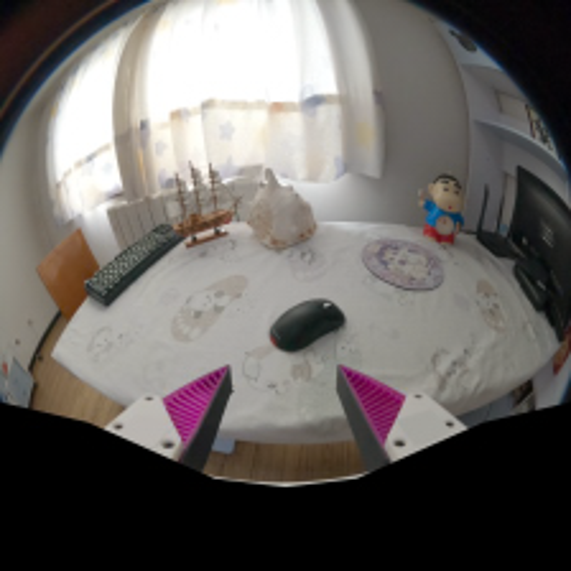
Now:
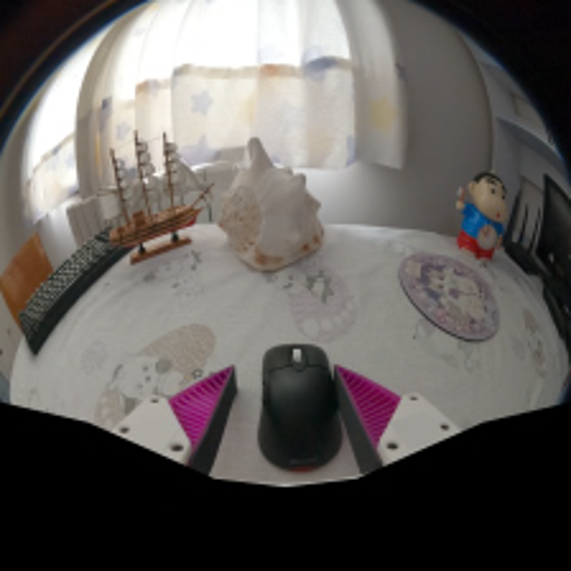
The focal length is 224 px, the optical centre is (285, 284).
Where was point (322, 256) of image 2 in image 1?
[313, 240]
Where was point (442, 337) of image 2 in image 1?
[382, 284]
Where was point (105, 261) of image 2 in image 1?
[167, 245]
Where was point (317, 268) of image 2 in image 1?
[307, 248]
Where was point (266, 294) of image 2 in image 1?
[276, 261]
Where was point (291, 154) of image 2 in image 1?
[295, 171]
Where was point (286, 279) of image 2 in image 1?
[289, 253]
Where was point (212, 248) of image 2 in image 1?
[243, 237]
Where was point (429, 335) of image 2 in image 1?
[373, 283]
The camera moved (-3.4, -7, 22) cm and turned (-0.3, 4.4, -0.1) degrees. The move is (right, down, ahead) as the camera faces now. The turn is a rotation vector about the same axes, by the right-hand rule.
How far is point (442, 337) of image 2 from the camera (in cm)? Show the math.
Same point in image 1: (382, 284)
Lens distortion: too large to triangulate
Depth by eye ~ 23.0 cm
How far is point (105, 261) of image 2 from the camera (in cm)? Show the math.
Same point in image 1: (167, 245)
Lens distortion: too large to triangulate
Depth by eye ~ 32.5 cm
